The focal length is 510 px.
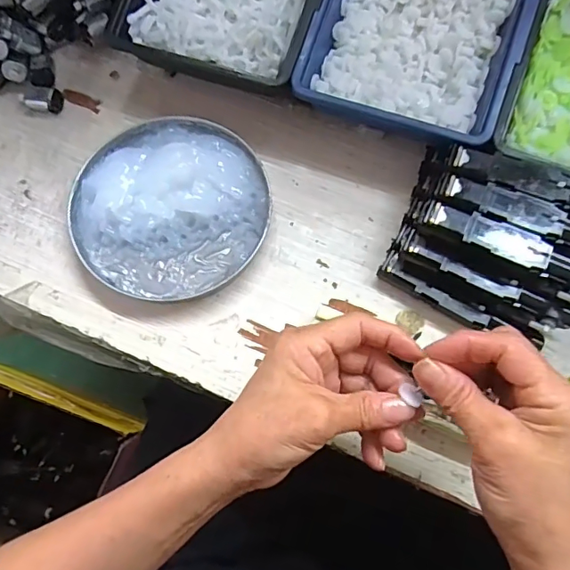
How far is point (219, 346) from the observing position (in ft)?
1.179

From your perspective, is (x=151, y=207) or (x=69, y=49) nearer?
(x=151, y=207)

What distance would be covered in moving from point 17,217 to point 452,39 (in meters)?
0.360

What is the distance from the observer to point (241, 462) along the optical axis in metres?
0.244

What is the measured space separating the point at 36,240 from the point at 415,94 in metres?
0.304

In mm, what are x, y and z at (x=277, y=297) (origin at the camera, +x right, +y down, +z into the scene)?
(-6, 9, 370)

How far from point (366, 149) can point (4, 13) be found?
1.020 feet

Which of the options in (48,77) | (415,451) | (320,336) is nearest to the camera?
(320,336)

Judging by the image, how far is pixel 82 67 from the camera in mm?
432

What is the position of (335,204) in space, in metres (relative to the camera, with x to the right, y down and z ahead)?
(0.039, -0.063, 0.395)

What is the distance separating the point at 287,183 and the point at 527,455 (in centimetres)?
26.0

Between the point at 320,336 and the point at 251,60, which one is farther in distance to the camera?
the point at 251,60

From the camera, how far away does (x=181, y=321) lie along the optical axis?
1.200 feet

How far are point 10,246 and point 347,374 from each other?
274 mm

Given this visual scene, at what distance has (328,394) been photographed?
0.837 ft

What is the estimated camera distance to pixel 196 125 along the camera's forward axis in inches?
15.70

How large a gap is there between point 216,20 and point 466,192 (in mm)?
231

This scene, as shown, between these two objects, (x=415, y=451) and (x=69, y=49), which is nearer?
(x=415, y=451)

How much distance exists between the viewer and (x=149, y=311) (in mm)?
369

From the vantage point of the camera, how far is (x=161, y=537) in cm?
26.0

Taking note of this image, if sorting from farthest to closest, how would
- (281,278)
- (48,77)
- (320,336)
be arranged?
1. (48,77)
2. (281,278)
3. (320,336)

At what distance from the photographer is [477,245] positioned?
0.322 meters

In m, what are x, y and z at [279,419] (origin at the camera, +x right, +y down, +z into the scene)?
(-0.003, 0.065, 0.245)
